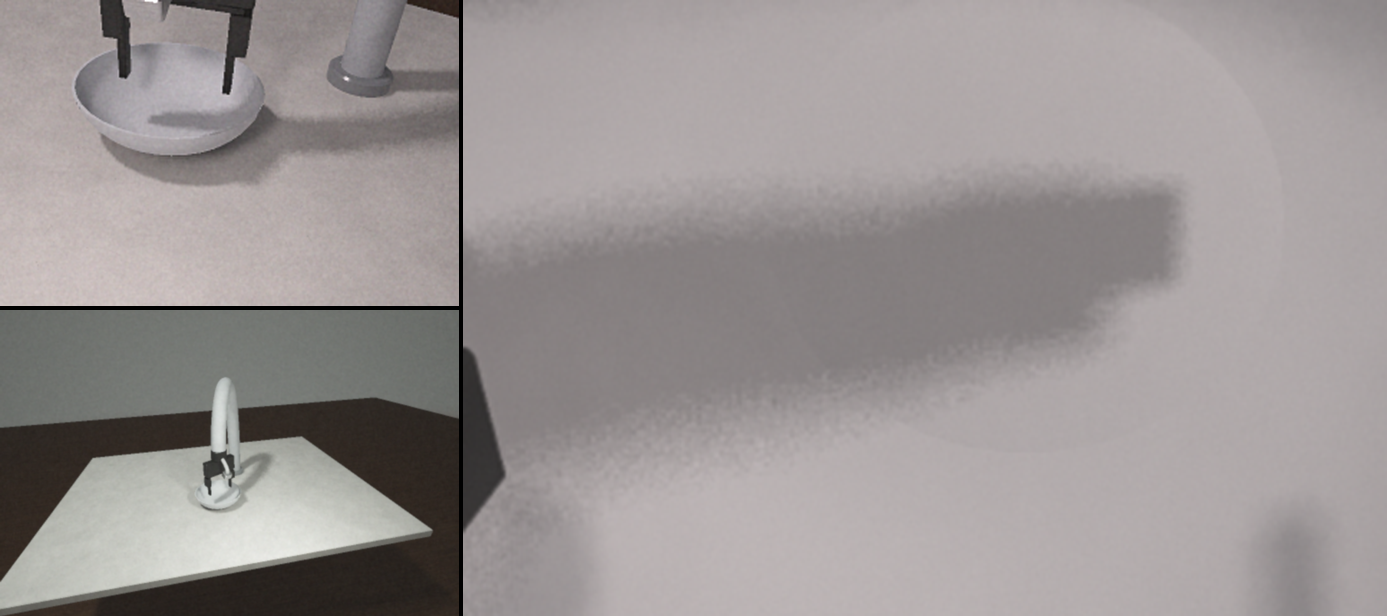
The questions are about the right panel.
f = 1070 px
Q1. Do you know how far the fingertips are from the bowl? Reply in plain English.
A1. The gap is 5.5 cm.

